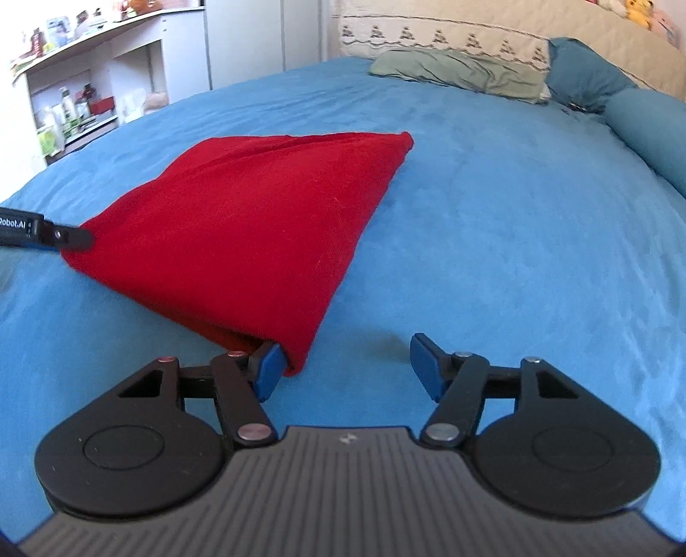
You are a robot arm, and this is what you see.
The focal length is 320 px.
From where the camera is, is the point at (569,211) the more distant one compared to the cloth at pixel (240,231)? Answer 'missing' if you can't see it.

yes

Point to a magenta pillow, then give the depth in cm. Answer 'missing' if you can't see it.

missing

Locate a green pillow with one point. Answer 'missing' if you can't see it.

(454,72)

